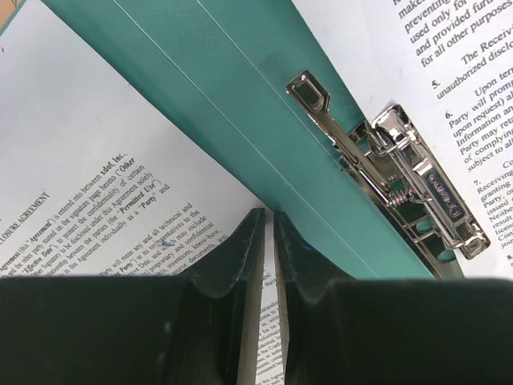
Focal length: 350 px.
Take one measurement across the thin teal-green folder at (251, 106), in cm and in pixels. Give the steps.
True span ≈ 5.7 cm
Edges: (209, 153), (314, 39)
Span in pixels = √((314 − 209)² + (153 − 39)²) = 155 px
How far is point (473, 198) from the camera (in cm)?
14.2
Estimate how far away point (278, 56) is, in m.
0.12
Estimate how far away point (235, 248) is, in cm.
9.8
